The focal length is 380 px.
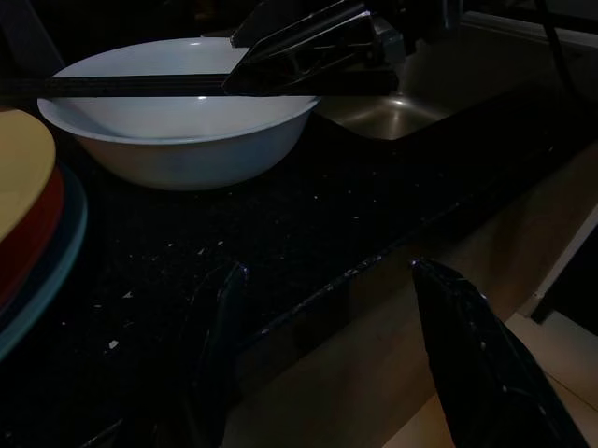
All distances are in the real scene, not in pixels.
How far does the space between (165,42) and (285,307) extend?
0.226m

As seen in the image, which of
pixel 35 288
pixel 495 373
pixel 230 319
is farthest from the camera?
pixel 35 288

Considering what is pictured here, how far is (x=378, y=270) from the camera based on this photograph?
188 millimetres

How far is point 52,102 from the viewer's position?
7.97 inches

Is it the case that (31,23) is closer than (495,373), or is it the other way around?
(495,373)

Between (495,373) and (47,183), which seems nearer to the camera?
(495,373)

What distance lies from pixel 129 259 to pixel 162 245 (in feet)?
0.051

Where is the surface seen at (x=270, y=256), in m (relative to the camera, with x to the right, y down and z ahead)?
(-0.015, 0.017, 0.179)

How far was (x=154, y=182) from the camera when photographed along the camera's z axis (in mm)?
192

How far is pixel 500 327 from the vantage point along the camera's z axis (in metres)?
0.076

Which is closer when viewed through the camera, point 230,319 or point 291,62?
point 230,319

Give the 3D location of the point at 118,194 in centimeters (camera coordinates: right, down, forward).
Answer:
(-10.2, -1.4, 20.9)

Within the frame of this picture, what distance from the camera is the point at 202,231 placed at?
19.0 centimetres

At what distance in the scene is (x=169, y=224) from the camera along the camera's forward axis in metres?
0.194

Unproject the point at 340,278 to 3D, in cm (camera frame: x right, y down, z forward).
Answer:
(1.7, 2.6, 17.1)

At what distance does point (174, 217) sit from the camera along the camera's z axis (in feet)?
0.649

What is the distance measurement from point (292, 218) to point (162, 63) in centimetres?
16.4

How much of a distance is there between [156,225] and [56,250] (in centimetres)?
4.9

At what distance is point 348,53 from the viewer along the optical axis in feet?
0.537

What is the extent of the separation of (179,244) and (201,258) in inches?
0.59

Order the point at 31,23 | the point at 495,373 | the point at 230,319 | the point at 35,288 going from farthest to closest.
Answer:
the point at 31,23, the point at 35,288, the point at 230,319, the point at 495,373

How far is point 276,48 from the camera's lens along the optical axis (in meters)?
0.166

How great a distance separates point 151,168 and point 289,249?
7.6cm
